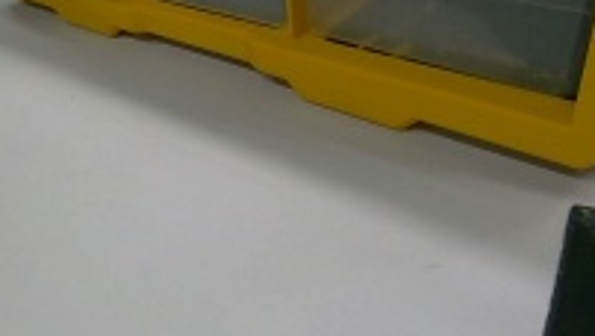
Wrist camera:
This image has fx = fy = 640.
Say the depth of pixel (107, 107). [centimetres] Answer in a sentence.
The camera sees pixel (107, 107) at a depth of 30.5 cm.
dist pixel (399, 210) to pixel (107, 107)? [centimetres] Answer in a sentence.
Pixel (399, 210) and pixel (107, 107) are 15.2 cm apart.
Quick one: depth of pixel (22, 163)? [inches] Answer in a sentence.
From where the picture was taken, pixel (22, 163) is about 10.7 in away.
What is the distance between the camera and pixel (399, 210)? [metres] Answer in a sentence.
The range from the camera to pixel (399, 210) is 0.233 m.
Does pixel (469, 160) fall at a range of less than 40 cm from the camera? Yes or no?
Yes
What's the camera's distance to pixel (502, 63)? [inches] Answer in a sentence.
In this image, the depth of pixel (502, 63) is roughly 9.7 in.
